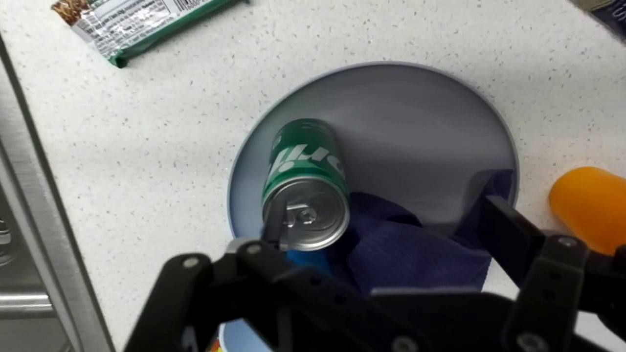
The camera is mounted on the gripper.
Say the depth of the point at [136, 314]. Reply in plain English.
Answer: Seen from the camera, the point at [136, 314] lies at a depth of 16in.
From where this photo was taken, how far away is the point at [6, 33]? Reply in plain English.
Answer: The estimated depth of the point at [6, 33] from the camera is 10in.
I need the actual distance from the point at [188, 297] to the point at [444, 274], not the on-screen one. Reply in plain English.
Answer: The point at [444, 274] lies at a distance from the point at [188, 297] of about 10in.
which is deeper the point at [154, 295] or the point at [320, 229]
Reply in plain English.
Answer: Of the point at [154, 295] and the point at [320, 229], the more remote from the camera is the point at [320, 229].
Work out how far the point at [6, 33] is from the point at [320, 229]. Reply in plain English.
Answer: The point at [320, 229] lies at a distance from the point at [6, 33] of about 11in.
